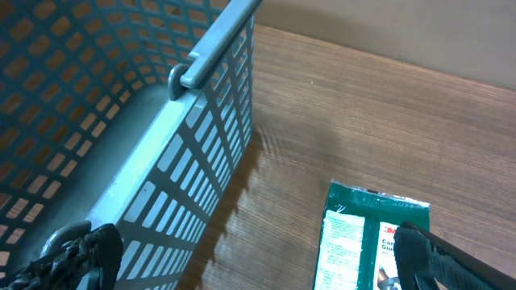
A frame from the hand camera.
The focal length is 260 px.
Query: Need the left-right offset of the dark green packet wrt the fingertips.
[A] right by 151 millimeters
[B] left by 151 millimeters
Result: A
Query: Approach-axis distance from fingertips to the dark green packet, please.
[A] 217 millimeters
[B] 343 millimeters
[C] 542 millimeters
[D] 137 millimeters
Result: A
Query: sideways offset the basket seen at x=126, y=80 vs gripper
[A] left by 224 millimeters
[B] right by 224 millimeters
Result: A
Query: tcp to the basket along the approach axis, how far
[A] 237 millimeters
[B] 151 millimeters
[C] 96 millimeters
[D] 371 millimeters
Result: D
